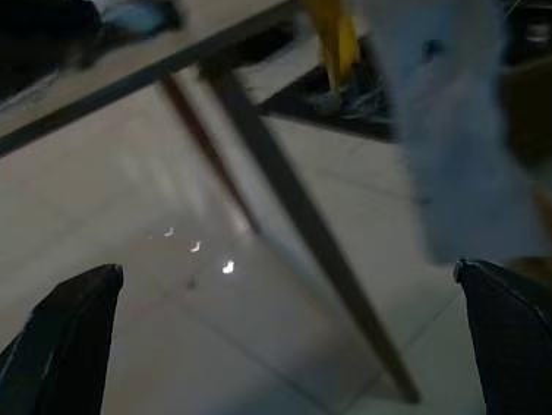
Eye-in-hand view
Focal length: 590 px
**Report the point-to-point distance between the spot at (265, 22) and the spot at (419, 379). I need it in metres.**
0.70 metres

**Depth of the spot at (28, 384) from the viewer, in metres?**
0.07 metres

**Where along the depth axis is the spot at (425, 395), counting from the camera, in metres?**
1.03 metres

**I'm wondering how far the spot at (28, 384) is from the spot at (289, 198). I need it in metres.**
0.76 metres

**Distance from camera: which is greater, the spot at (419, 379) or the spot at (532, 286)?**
the spot at (419, 379)

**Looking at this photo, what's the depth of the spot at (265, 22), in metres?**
0.65 metres

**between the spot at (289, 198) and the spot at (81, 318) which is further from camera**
the spot at (289, 198)

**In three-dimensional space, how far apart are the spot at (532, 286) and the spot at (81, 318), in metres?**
0.07 metres

